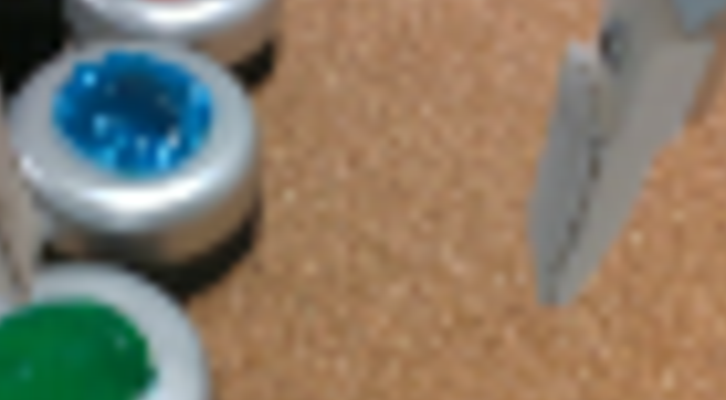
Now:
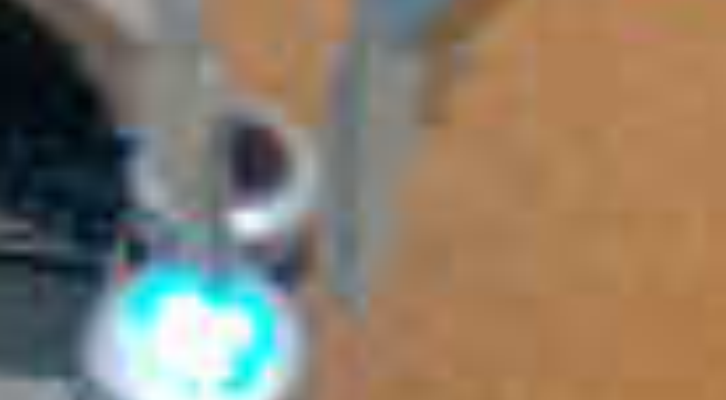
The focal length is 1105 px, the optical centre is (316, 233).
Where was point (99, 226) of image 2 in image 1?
hidden
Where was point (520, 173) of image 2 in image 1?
out of view
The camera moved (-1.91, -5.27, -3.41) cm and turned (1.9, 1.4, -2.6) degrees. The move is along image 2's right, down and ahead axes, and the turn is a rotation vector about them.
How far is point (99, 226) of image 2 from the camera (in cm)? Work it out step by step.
Match in image 1: hidden, so can't triangulate
Estimated depth ≈ 192.4 cm
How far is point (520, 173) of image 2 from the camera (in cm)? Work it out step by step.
Match in image 1: out of view, so can't triangulate
Estimated depth ≈ 44.1 cm
